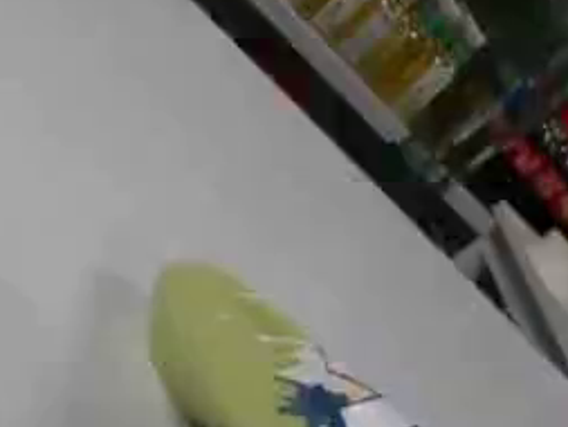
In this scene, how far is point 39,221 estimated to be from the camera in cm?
24.1

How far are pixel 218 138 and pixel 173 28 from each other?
0.109m

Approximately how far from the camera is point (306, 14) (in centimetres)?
131.6

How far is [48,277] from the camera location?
0.225m

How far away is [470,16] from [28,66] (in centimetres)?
123.4

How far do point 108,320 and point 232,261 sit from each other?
0.103m

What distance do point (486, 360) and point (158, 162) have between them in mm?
332

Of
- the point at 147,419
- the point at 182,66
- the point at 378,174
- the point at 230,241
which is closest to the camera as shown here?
the point at 147,419

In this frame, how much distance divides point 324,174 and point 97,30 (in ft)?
0.688

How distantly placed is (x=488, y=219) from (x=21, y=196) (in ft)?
4.293

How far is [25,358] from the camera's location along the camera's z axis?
0.642ft

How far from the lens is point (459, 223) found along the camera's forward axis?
1569 millimetres

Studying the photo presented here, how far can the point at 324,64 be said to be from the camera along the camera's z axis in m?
1.322

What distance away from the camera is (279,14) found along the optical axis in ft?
4.178

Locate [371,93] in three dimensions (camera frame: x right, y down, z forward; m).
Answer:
(0.150, -0.209, 1.362)

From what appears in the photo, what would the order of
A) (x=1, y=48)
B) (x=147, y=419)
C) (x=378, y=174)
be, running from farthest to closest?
(x=378, y=174)
(x=1, y=48)
(x=147, y=419)

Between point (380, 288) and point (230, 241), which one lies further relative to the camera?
point (380, 288)

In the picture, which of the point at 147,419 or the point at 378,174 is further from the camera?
the point at 378,174

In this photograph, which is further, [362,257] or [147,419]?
[362,257]

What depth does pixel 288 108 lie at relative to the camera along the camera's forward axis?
1.894ft

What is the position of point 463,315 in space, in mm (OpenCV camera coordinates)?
(138, 81, 592)

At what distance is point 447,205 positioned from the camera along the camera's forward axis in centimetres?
155.8

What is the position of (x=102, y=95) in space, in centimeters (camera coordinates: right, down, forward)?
(-8.4, -5.4, 34.0)
